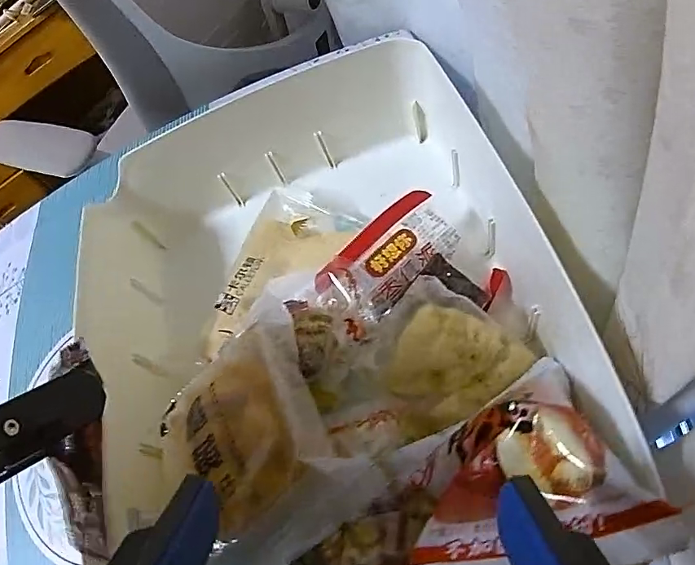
From the lens, the surface at (613,116) is about 132 millimetres away.
The 3D distance between the surface at (548,130) and the surface at (535,506) comes to 143 millimetres.
The segment joining the surface at (376,110) and the surface at (551,553) has a length of 317 millimetres.
The photo places the surface at (376,110) at a depth of 342 millimetres.
Depth comparison of the surface at (551,553) and the surface at (151,30): the farther is the surface at (151,30).
Straight-line distance, the surface at (613,116) to the surface at (368,452): 168 millimetres.
